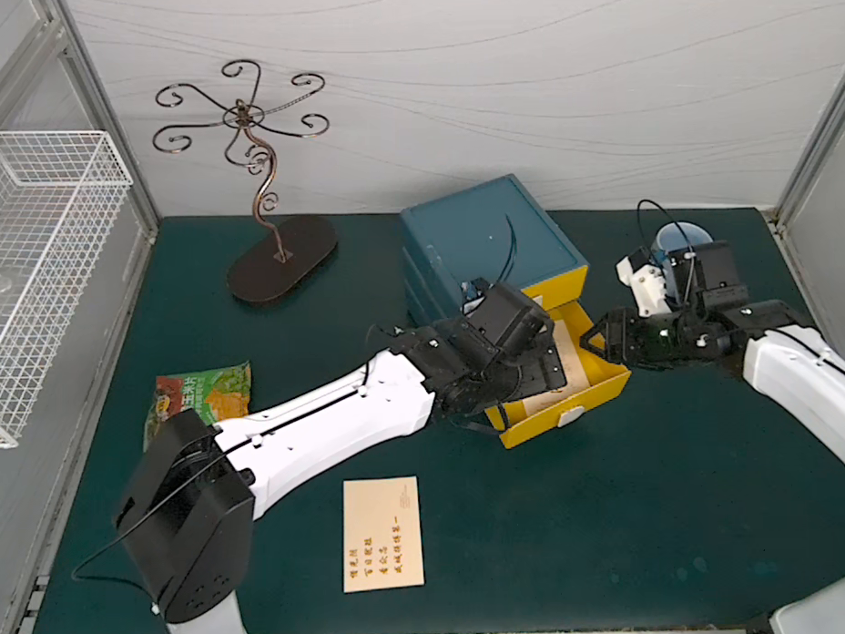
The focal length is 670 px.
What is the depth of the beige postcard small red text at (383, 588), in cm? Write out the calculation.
Actual size ≈ 9.8 cm
Edge pixels: (344, 593), (422, 583)
Size in the image = sqrt((422 - 344)^2 + (593 - 583)^2) = 79 px
Depth = focal length * actual size / size in the image = 670 * 9.8 / 79 = 83.1 cm
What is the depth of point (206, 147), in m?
0.85
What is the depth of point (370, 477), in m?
0.90
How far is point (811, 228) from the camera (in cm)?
121.1
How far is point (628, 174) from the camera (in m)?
1.21
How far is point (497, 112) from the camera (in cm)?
110.7
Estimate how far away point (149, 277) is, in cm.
114.6
